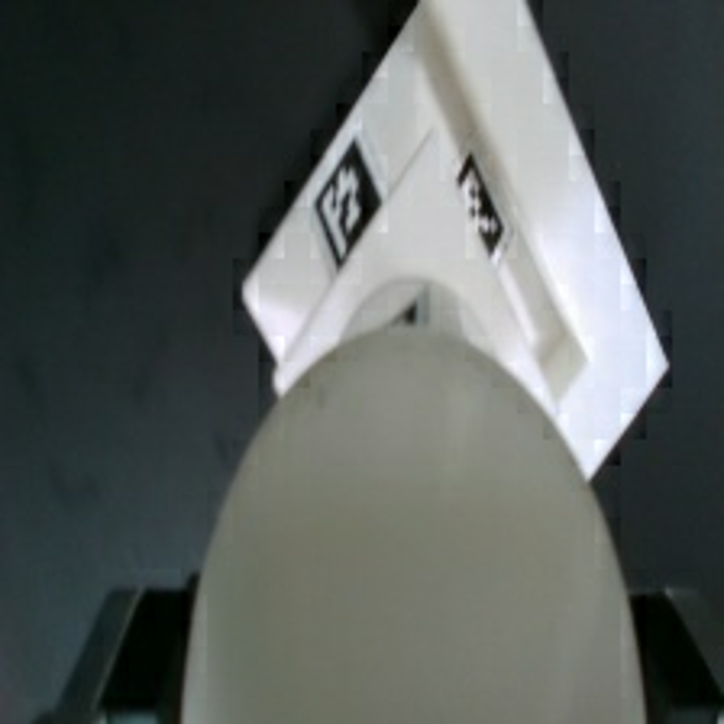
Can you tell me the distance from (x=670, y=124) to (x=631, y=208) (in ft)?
0.07

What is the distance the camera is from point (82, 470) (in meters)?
0.21

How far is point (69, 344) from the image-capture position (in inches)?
7.87

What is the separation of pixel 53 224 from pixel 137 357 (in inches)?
1.59

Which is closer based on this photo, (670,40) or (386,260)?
(386,260)

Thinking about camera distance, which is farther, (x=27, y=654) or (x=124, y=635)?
(x=27, y=654)

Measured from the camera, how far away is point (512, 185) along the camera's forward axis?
16.3 cm

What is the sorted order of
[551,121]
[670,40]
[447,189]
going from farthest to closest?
[670,40], [551,121], [447,189]

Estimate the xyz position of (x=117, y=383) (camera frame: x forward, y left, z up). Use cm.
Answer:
(20.2, 9.8, -0.6)

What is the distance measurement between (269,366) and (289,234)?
1.38 inches

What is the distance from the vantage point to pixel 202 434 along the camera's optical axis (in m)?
0.21

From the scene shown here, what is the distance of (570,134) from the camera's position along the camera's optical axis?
159mm

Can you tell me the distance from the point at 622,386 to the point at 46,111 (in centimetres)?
21.1

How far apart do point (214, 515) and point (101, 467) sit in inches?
1.82

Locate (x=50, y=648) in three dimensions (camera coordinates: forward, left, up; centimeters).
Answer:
(22.2, 13.7, -7.1)

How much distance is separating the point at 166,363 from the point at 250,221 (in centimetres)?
4.7

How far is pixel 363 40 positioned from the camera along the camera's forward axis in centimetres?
18.2

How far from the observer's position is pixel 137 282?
19.6 centimetres

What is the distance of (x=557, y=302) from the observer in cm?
17.5

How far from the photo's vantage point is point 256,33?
0.18 meters

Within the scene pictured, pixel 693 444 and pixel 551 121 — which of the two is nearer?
pixel 551 121

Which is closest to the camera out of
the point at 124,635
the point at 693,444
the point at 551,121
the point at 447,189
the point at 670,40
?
the point at 124,635

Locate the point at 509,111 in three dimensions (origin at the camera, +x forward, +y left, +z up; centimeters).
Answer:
(15.8, -4.4, 4.2)
